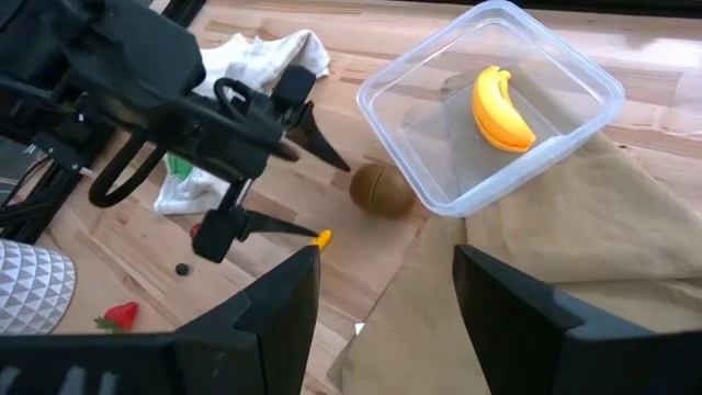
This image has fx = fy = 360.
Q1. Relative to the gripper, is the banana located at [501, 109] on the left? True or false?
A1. false

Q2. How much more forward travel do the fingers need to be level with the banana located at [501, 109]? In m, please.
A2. 0.241

